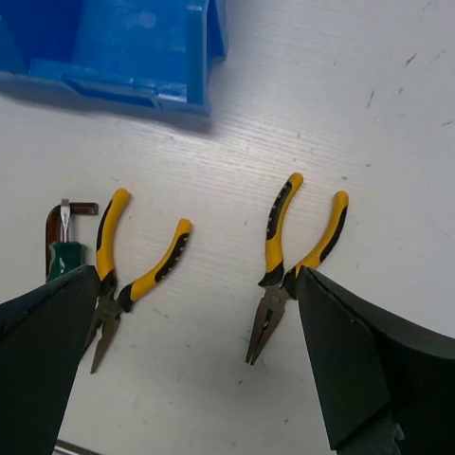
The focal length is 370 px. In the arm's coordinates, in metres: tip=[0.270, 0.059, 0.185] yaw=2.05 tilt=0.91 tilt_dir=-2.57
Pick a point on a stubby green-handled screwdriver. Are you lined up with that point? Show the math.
Stubby green-handled screwdriver: at (65, 251)
Going straight down, the gripper lands at: (228, 255)
Offset right in the picture ≈ -0.136 m
Offset up in the picture ≈ 0.003 m
Picture right, in the arm's axes = (cos(yaw), sin(yaw)) = (cos(2.05), sin(2.05)) = (-0.461, 0.887)
Picture up, in the arm's axes = (-sin(yaw), cos(yaw)) = (-0.887, -0.461)
Move = offset right × picture right + offset up × picture up = -0.136 × (-0.461, 0.887) + 0.003 × (-0.887, -0.461) = (0.060, -0.122) m
New position = tip + move = (0.270, 0.059) + (0.060, -0.122) = (0.330, -0.063) m
Distance to move = √(0.060² + (-0.122)²) = 0.136 m
Lined up (within 0.02 m)? 0.136 ≥ 0.02, so no
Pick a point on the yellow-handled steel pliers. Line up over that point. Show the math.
Yellow-handled steel pliers: at (279, 284)
Going straight down, the gripper lands at: (228, 255)
Offset right in the picture ≈ 0.043 m
Offset up in the picture ≈ -0.023 m
Picture right, in the arm's axes = (cos(yaw), sin(yaw)) = (cos(2.05), sin(2.05)) = (-0.461, 0.887)
Picture up, in the arm's axes = (-sin(yaw), cos(yaw)) = (-0.887, -0.461)
Move = offset right × picture right + offset up × picture up = 0.043 × (-0.461, 0.887) + (-0.023) × (-0.887, -0.461) = (0.001, 0.049) m
New position = tip + move = (0.270, 0.059) + (0.001, 0.049) = (0.271, 0.108) m
Distance to move = √(0.001² + 0.049²) = 0.049 m
Already lined up (within 0.02 m)? 0.049 ≥ 0.02, so no
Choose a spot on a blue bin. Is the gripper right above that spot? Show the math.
Blue bin: at (137, 52)
Going straight down, the gripper lands at: (228, 255)
Offset right in the picture ≈ -0.080 m
Offset up in the picture ≈ 0.177 m
Picture right, in the arm's axes = (cos(yaw), sin(yaw)) = (cos(2.05), sin(2.05)) = (-0.461, 0.887)
Picture up, in the arm's axes = (-sin(yaw), cos(yaw)) = (-0.887, -0.461)
Move = offset right × picture right + offset up × picture up = -0.080 × (-0.461, 0.887) + 0.177 × (-0.887, -0.461) = (-0.120, -0.153) m
New position = tip + move = (0.270, 0.059) + (-0.120, -0.153) = (0.150, -0.094) m
Distance to move = √((-0.120)² + (-0.153)²) = 0.194 m
Lined up (within 0.02 m)? 0.194 ≥ 0.02, so no
